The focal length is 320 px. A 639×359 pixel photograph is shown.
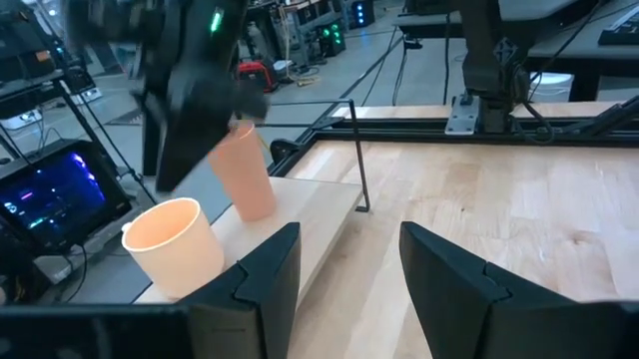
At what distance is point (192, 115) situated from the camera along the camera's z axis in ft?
0.611

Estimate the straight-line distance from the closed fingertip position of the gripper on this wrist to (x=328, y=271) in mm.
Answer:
324

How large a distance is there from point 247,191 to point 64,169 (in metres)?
2.003

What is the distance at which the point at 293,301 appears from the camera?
0.293 ft

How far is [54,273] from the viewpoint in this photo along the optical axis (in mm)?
1772

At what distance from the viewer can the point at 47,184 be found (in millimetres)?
1814

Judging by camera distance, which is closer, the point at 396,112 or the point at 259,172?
the point at 259,172

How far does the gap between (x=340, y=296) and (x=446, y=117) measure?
458 millimetres

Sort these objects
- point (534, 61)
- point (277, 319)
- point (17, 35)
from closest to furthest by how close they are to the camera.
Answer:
1. point (277, 319)
2. point (534, 61)
3. point (17, 35)

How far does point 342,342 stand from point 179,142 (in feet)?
0.834

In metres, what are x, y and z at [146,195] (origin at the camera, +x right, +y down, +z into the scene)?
(-1.223, 0.092, 2.237)

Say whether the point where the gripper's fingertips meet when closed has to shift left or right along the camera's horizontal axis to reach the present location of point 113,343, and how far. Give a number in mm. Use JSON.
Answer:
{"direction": "left", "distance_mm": 34}

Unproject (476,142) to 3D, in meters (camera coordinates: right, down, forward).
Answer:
(0.282, -0.074, 0.587)

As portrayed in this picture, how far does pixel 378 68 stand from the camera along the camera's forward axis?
12.905 feet

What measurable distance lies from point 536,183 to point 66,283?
2281mm

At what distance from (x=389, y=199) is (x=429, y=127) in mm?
235

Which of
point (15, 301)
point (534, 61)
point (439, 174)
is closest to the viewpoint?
point (439, 174)

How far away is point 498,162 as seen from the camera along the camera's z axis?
1.736 ft

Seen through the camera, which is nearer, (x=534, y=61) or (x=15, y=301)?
(x=534, y=61)

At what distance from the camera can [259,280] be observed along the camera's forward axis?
6.7 cm

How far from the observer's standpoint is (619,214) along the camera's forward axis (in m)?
0.389

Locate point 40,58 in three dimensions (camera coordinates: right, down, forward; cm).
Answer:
(-186.7, -82.6, 212.3)

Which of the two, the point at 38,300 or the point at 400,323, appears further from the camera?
the point at 38,300

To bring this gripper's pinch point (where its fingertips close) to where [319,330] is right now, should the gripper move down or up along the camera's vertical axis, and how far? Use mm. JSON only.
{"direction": "down", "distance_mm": 142}

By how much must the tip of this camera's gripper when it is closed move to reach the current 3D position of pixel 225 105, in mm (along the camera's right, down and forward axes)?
(-67, -64, 79)

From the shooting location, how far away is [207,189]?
2476 millimetres

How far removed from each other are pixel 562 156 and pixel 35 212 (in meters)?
2.367
